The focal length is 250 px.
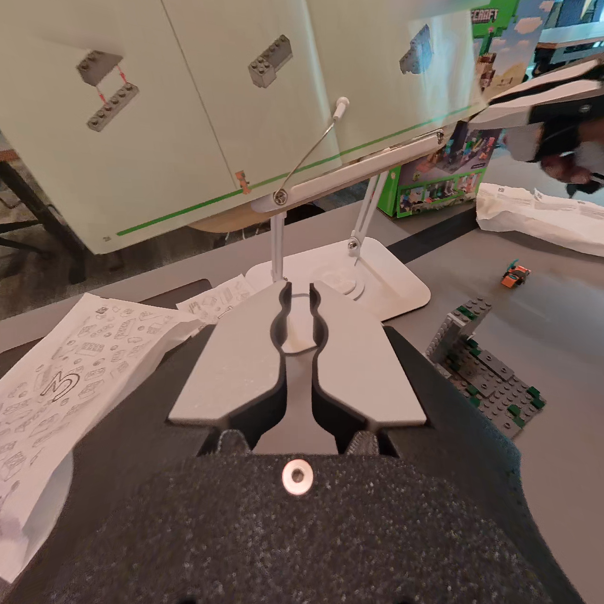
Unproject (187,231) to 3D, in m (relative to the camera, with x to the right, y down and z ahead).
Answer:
(-0.785, -0.483, 1.738)

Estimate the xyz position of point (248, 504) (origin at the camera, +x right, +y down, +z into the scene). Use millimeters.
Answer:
(-10, 36, 45)

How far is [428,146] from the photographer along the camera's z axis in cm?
24.0

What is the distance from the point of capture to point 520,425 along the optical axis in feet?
0.751

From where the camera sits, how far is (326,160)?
18.8 centimetres

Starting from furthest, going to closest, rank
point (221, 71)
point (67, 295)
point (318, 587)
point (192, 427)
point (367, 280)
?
point (67, 295)
point (367, 280)
point (221, 71)
point (192, 427)
point (318, 587)

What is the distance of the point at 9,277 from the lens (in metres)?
1.504

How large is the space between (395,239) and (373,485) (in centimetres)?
42.9

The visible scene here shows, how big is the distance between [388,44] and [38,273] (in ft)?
6.896

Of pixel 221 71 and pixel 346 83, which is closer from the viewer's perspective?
pixel 221 71

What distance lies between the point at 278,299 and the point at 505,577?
92mm

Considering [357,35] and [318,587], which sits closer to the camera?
[318,587]

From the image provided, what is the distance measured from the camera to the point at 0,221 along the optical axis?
1.929 meters

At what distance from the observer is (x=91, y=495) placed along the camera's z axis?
0.160ft

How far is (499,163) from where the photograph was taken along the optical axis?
0.634 meters

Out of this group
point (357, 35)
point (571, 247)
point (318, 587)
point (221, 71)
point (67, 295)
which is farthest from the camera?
point (67, 295)

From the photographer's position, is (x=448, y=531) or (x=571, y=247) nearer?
(x=448, y=531)

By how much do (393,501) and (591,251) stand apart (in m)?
0.536

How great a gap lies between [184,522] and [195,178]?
16.7 cm

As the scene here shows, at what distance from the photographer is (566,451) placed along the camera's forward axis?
0.217 m

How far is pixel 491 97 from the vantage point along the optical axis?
379mm

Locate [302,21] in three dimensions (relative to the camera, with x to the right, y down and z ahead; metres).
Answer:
(0.000, -0.173, 0.156)

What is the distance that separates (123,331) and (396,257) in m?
0.382
